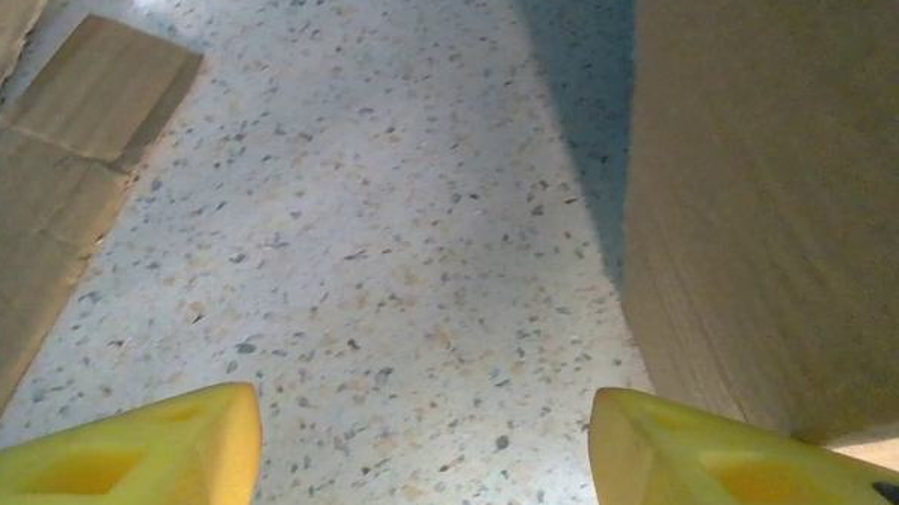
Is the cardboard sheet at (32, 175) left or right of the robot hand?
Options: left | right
left

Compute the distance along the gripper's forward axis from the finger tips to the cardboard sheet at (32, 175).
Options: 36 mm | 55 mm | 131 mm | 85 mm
85 mm

